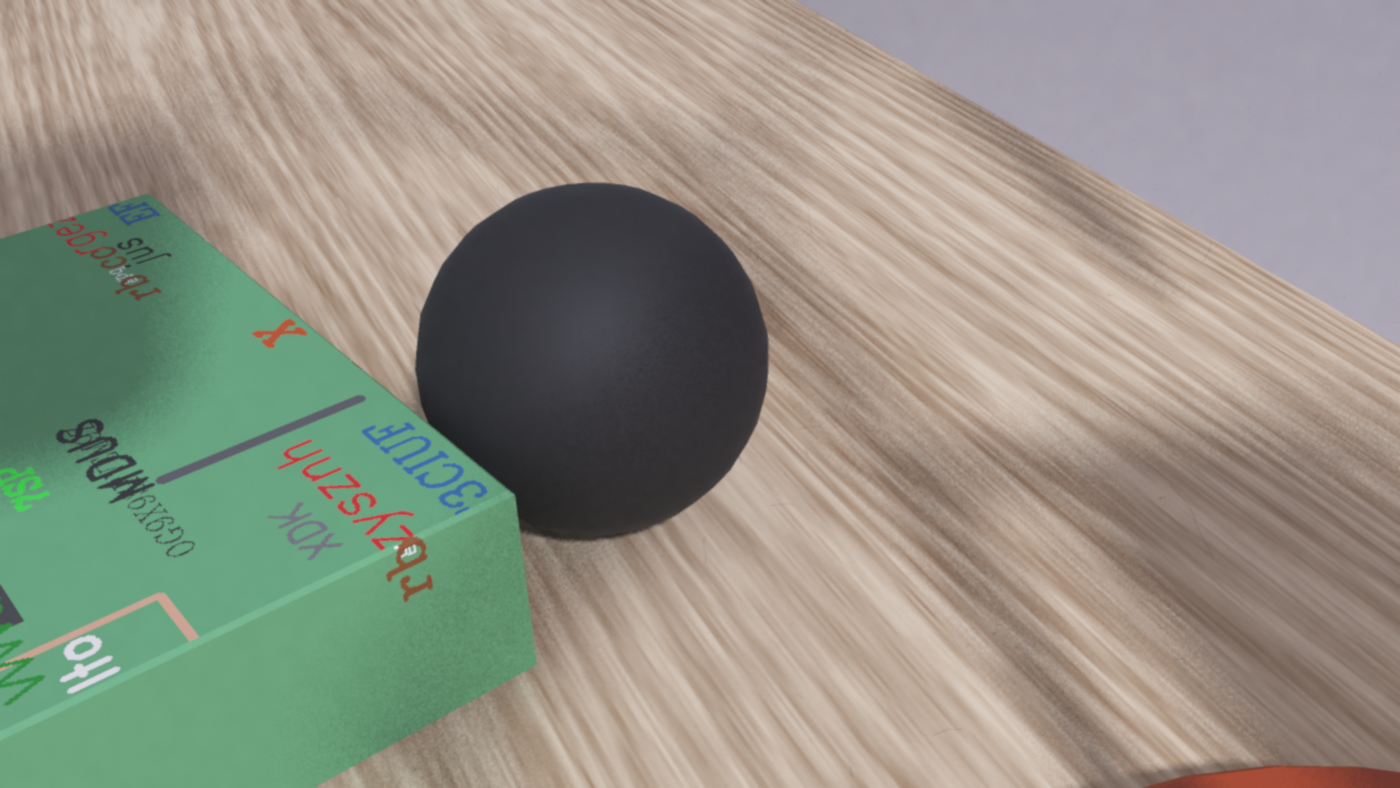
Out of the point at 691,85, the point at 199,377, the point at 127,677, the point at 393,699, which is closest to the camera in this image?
the point at 127,677

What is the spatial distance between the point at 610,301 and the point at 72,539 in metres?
0.094

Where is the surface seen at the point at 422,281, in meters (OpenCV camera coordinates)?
(-0.071, -0.029, 0.383)

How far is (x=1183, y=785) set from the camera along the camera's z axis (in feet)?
0.710

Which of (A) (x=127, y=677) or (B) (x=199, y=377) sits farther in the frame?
(B) (x=199, y=377)

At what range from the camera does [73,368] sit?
0.913ft

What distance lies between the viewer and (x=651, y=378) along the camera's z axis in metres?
0.253

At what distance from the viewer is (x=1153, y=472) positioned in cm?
30.3

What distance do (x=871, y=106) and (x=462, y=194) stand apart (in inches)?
5.25

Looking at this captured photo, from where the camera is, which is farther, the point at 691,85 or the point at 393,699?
the point at 691,85

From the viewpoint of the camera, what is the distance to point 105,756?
0.694ft

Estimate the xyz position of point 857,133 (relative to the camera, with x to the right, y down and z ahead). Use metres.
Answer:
(0.048, -0.079, 0.452)

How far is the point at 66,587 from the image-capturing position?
0.225 m

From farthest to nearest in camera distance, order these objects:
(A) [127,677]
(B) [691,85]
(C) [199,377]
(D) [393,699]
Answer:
(B) [691,85], (C) [199,377], (D) [393,699], (A) [127,677]

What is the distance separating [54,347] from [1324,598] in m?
0.241

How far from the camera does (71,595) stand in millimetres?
223

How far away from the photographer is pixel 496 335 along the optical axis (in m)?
0.254

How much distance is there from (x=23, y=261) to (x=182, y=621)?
0.440 feet

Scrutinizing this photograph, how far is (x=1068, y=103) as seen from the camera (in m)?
2.796

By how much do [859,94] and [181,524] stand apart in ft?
0.982

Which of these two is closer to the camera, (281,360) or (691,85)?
(281,360)

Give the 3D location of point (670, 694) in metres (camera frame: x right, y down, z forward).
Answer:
(-0.005, 0.051, 0.256)
